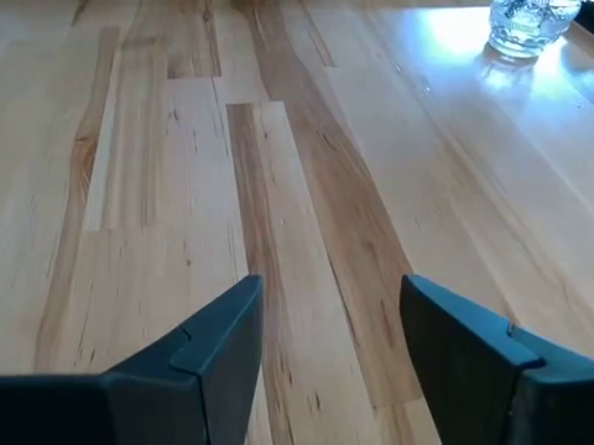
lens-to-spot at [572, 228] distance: 9.8 inches.
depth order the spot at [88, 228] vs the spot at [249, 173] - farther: The spot at [249, 173].
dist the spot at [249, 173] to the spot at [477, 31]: 12.9 inches.
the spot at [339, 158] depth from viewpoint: 10.8 inches.
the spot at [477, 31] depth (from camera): 16.7 inches.
